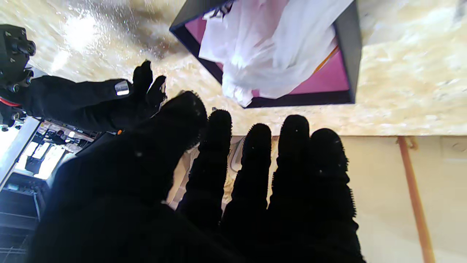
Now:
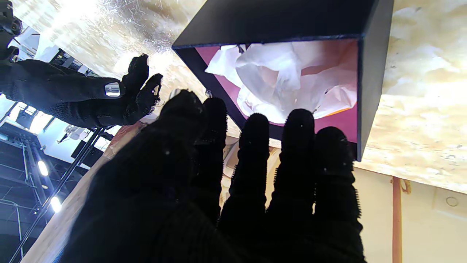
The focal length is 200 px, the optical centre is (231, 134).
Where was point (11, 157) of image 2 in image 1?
[24, 206]
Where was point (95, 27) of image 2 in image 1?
[94, 49]
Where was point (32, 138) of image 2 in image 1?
[42, 184]
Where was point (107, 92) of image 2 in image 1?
[117, 92]
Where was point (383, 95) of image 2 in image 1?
[365, 47]
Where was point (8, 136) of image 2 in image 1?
[18, 185]
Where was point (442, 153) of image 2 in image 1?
[434, 95]
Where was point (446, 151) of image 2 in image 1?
[437, 91]
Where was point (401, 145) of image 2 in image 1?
[395, 96]
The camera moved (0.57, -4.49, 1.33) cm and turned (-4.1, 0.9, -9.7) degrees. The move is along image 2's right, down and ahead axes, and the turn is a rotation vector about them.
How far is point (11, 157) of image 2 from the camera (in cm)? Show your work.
In image 1: (24, 206)
Lens distortion: too large to triangulate
Depth ≈ 377.5 cm
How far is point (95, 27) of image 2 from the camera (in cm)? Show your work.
In image 1: (94, 49)
Lens distortion: small
With the camera's turn undone = (94, 49) rotated by (4.1, -0.9, 9.7) degrees = (102, 7)
Shift in y = 7 - 27 = -20 px
Pixels from centre = 7 - 134 = -127 px
Depth = (focal length * move down - pixels from centre * move ahead) / shift = (200 * (-4.49) - (-127) * 1.33) / (-20) = (-898 - (-168.91)) / (-20) = -729.09 / (-20) = 36.5 cm
